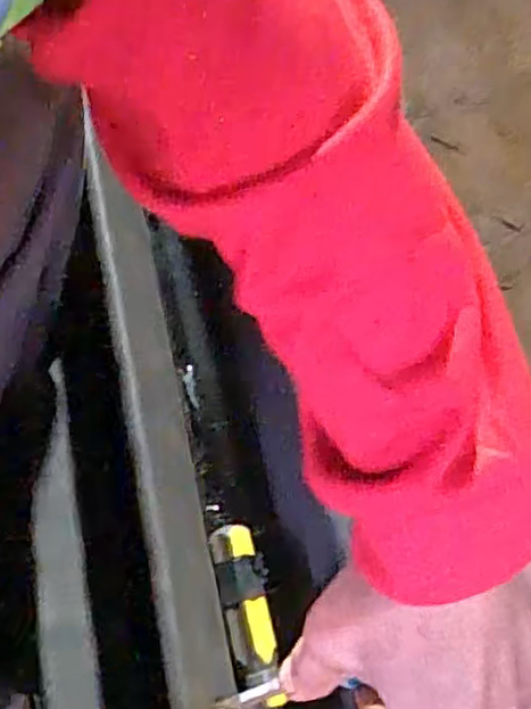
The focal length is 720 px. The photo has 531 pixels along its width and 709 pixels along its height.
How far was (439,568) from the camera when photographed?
216 mm

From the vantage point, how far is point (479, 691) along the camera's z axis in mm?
228

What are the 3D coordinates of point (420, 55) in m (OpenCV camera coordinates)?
(0.195, -0.379, 0.884)

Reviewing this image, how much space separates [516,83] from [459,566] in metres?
0.810

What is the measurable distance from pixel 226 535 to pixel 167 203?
0.749ft

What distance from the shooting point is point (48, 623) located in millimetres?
378

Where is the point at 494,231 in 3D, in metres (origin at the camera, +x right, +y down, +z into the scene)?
(0.252, -0.136, 0.776)

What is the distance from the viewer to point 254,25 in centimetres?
16.4

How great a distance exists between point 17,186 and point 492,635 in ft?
0.892

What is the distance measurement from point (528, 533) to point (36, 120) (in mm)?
258

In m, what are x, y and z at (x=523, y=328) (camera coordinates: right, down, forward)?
(0.269, -0.027, 0.736)

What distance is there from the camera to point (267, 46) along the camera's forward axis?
170 mm

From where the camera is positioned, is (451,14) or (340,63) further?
(451,14)

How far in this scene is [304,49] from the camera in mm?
172

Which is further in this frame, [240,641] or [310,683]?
[240,641]

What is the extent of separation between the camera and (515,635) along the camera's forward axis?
0.231 meters

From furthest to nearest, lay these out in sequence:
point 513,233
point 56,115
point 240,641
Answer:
point 513,233
point 240,641
point 56,115

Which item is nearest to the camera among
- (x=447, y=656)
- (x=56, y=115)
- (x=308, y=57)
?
(x=308, y=57)

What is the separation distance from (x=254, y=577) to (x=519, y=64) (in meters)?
0.780

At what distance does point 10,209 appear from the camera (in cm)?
34.6

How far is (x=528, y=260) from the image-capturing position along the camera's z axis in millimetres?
768

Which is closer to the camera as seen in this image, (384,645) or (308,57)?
(308,57)

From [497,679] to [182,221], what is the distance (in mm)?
173
